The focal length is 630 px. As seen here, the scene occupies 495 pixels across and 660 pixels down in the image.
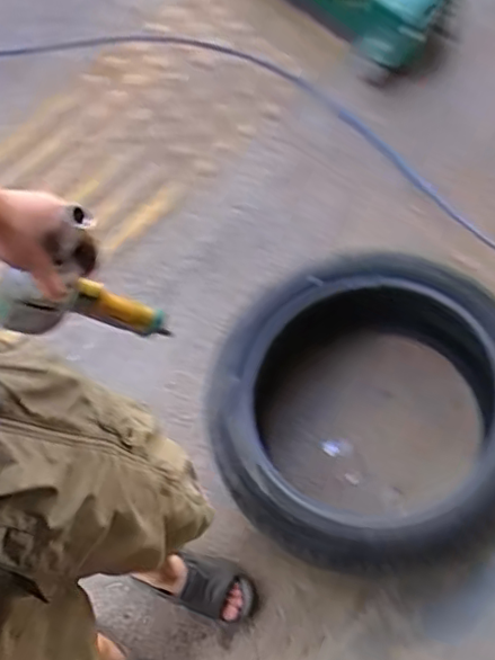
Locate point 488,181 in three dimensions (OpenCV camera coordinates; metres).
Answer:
(0.500, -0.299, 1.328)

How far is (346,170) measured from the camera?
134.6cm

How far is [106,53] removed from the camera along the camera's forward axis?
1.473 metres

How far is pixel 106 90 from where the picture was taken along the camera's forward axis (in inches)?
56.46

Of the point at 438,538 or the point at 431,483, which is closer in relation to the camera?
the point at 438,538

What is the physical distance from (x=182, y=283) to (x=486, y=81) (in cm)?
72.4

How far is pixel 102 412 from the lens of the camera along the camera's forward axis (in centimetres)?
62.2

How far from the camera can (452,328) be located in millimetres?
1110

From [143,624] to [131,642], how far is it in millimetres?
38

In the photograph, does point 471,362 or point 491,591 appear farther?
point 471,362

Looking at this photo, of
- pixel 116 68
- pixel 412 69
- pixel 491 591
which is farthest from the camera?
pixel 116 68

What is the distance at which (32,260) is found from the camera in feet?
2.073

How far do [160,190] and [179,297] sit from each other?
0.232 metres

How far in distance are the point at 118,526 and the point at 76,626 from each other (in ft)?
0.360

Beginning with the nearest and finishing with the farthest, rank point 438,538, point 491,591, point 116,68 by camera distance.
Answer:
point 438,538 → point 491,591 → point 116,68

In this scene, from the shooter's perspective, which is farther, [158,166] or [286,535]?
[158,166]

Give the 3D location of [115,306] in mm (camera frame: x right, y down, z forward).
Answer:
(-143, -19, 756)

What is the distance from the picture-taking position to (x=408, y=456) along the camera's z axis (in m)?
1.156

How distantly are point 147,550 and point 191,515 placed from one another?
102 mm

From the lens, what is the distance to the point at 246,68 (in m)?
1.410

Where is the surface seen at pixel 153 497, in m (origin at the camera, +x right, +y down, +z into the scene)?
(-0.099, 0.179, 0.667)

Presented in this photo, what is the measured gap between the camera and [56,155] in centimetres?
141.2

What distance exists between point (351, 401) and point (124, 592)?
0.554 meters
